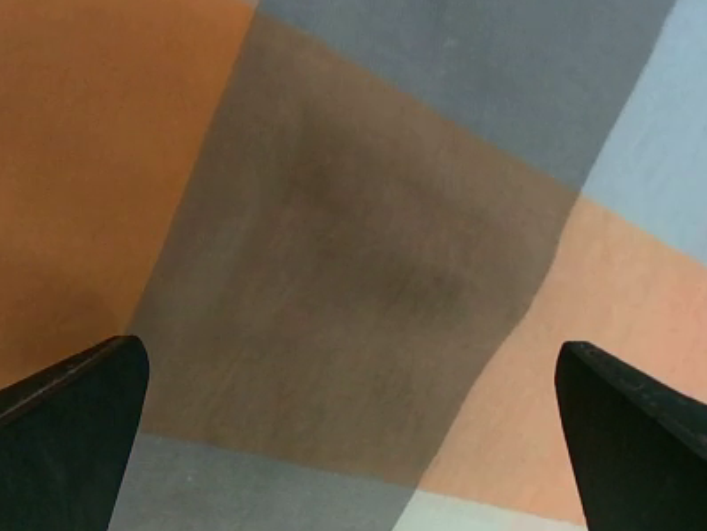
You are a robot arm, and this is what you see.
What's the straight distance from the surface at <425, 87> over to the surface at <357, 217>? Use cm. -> 3.5
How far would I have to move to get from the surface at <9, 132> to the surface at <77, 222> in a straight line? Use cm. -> 2.2
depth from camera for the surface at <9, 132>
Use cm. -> 14.0
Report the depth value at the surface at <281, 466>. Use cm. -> 19.2
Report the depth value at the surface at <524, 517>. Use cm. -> 23.4
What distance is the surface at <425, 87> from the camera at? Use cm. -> 16.7
